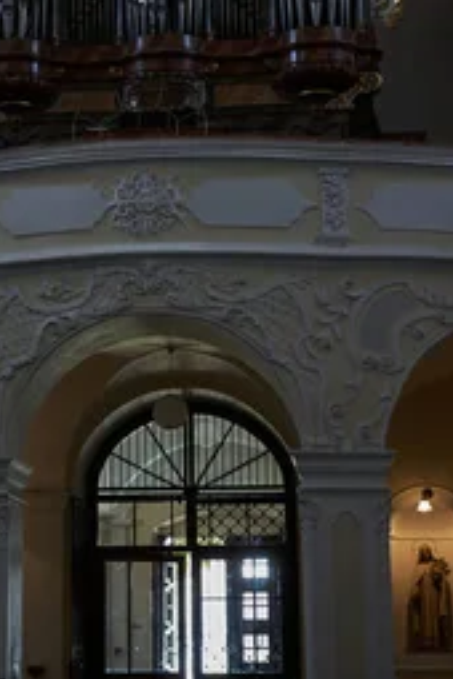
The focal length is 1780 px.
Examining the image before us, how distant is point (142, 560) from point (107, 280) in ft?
18.1

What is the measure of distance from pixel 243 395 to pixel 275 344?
4537 millimetres

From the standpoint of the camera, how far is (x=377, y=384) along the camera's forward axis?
14013 mm

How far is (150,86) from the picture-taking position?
1618 cm

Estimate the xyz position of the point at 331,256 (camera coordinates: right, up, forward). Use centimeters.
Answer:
(83, 65, 1401)

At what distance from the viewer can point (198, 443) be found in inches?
755

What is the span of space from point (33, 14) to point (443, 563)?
6955mm

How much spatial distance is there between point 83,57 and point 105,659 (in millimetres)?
6371

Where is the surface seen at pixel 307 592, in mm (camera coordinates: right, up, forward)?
(621, -1942, 13833)

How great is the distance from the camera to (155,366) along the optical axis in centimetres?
1789

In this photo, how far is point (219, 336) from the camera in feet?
46.6

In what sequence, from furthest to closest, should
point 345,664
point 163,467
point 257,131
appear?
point 163,467, point 257,131, point 345,664

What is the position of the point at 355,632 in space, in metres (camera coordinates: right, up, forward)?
(0.98, -2.23, 13.74)

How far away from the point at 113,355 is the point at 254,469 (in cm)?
315

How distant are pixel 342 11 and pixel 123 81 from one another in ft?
6.87

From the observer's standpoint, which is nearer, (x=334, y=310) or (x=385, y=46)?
(x=334, y=310)

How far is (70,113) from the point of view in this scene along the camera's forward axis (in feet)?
53.9

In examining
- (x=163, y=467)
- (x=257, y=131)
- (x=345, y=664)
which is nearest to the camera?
(x=345, y=664)

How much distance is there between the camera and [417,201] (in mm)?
14231

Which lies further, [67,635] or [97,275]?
[67,635]

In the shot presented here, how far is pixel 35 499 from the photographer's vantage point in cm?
1695

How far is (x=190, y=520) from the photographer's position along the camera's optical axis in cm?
1888
